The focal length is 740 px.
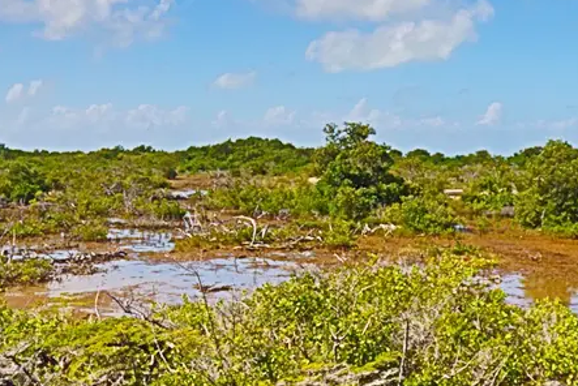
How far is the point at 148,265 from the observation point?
18.9 m

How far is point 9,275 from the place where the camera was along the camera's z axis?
1603 cm

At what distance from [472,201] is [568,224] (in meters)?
5.64

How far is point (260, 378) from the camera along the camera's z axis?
5.63 metres

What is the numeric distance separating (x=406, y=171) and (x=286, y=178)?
6.79m

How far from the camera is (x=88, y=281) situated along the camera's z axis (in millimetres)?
16756

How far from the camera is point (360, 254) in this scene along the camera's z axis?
19.8 metres

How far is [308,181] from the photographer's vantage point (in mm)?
30880

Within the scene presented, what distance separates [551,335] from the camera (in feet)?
21.8

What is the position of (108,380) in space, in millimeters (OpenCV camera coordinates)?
(-1508, 1568, 6149)

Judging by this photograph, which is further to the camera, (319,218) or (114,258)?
(319,218)

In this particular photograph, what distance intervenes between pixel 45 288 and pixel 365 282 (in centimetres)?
1060

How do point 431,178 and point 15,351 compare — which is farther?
point 431,178

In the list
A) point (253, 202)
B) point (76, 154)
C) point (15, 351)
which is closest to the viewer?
point (15, 351)

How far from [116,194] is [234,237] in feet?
31.8

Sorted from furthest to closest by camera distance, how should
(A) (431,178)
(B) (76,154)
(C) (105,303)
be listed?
(B) (76,154)
(A) (431,178)
(C) (105,303)

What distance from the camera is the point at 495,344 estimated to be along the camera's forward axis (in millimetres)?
6353

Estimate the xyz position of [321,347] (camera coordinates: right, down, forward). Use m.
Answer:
(0.26, 1.23, 5.87)

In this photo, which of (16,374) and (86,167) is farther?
(86,167)

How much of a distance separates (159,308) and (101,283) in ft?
28.8

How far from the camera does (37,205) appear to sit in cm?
2708

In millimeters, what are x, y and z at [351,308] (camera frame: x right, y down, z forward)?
(555, 1026, 6533)

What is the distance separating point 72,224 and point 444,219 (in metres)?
12.1
